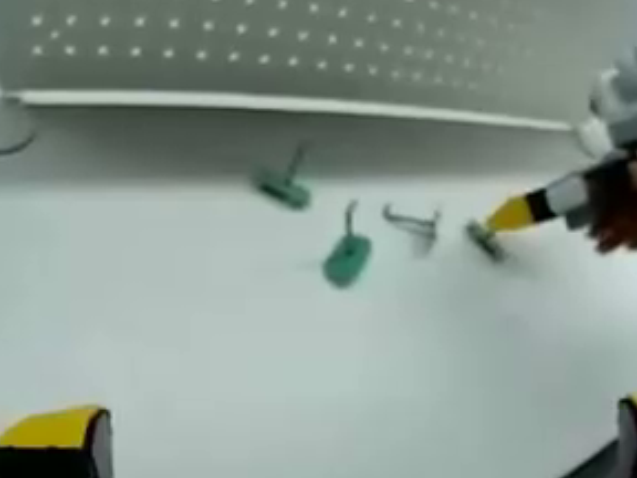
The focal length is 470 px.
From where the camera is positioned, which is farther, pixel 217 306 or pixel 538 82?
pixel 538 82

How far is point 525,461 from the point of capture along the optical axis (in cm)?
27.1

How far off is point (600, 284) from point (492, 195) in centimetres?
14.6

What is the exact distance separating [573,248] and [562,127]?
0.249 meters

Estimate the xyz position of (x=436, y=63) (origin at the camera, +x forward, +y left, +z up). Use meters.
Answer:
(0.415, -0.112, 0.167)

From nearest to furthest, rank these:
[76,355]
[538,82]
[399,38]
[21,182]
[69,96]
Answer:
[76,355]
[21,182]
[69,96]
[399,38]
[538,82]

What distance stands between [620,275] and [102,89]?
1.731 feet

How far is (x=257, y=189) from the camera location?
344 mm

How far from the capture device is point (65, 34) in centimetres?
27.9

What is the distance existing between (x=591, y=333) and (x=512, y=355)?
105 millimetres

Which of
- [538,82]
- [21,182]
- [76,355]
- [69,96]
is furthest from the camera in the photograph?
[538,82]

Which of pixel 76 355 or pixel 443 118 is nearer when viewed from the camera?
pixel 76 355

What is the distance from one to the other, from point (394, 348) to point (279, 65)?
239mm

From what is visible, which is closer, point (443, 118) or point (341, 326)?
point (341, 326)

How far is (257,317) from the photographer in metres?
0.283

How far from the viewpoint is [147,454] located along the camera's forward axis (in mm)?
213

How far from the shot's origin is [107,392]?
225mm

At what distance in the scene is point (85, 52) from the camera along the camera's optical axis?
0.974ft

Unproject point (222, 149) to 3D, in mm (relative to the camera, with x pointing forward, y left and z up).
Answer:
(355, 75, 68)

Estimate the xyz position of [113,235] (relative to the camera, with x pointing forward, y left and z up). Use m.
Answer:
(0.281, 0.131, 0.000)

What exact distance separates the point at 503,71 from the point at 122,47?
0.376 metres

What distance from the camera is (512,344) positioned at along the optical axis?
0.330 m

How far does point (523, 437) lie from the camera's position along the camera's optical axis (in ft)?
0.928
